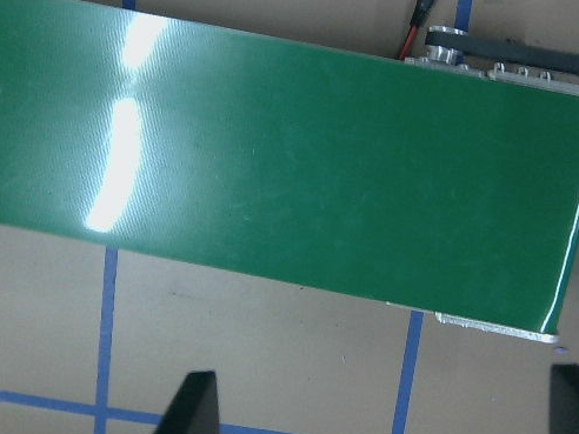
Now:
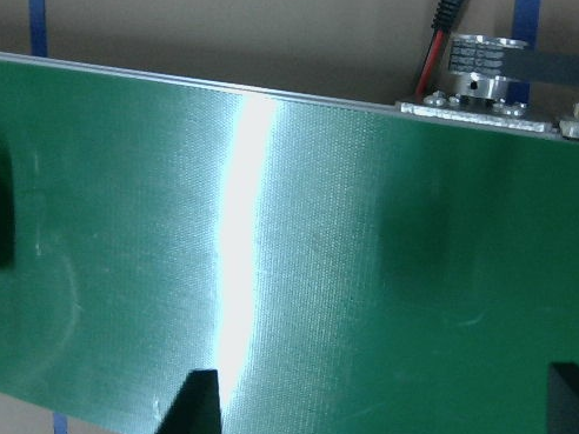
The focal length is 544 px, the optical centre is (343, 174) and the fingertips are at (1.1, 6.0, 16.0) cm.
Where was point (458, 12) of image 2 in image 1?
[425, 15]
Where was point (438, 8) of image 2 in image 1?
[414, 12]
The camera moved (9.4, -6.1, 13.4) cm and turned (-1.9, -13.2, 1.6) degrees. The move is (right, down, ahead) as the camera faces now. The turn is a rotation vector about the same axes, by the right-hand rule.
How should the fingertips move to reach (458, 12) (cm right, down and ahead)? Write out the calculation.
Match in image 1: (425, 15)
Lens distortion: small
Corrected for the turn = (425, 15) rotated by (1.9, 13.2, -1.6) degrees = (557, -20)
Parallax in x = 557 - 458 = 99 px
Pixels from centre = 557 - 343 = 214 px
Depth = (focal length * move right - pixels from centre * move ahead) / parallax = (544 * 9.4 - 214 * 13.4) / 99 = (5113.6 - 2867.6) / 99 = 2246 / 99 = 22.7 cm
Right of the camera = (x - centre x) * depth / focal length = (458 - 343) * 22.7 / 544 = 4.8 cm
Down from the camera = (y - centre y) * depth / focal length = (12 - 174) * 22.7 / 544 = -6.8 cm
Offset = (right, down, depth) - fingertips = (4.8, -6.8, 22.7) - (1.1, 6.0, 16.0) = (3.7, -12.8, 6.7) cm
Would the fingertips close on that exact spot? no
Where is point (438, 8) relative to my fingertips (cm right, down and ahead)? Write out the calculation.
Match in image 1: (414, 12)
Lens distortion: small
Corrected for the turn = (414, 12) rotated by (1.9, 13.2, -1.6) degrees = (544, -22)
Parallax in x = 544 - 438 = 106 px
Pixels from centre = 544 - 343 = 201 px
Depth = (focal length * move right - pixels from centre * move ahead) / parallax = (544 * 9.4 - 201 * 13.4) / 106 = (5113.6 - 2693.4) / 106 = 2420.2 / 106 = 22.8 cm
Right of the camera = (x - centre x) * depth / focal length = (438 - 343) * 22.8 / 544 = 4.0 cm
Down from the camera = (y - centre y) * depth / focal length = (8 - 174) * 22.8 / 544 = -7.0 cm
Offset = (right, down, depth) - fingertips = (4.0, -7.0, 22.8) - (1.1, 6.0, 16.0) = (2.9, -13.0, 6.8) cm
Would the fingertips close on that exact spot? no
